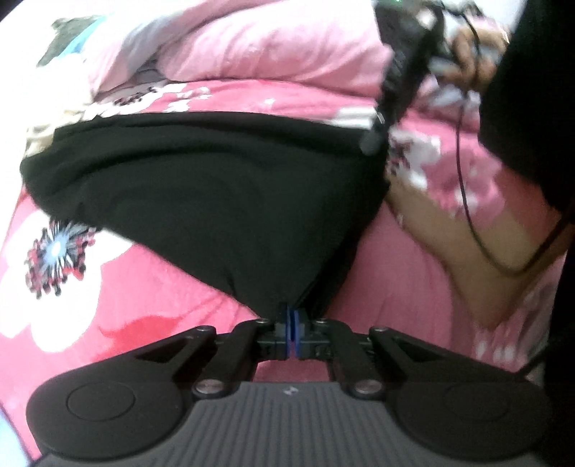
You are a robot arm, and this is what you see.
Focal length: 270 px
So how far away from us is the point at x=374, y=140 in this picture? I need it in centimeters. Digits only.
23.4

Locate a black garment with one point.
x=201, y=187

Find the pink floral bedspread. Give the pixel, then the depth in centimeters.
x=144, y=323, 18.5 centimeters

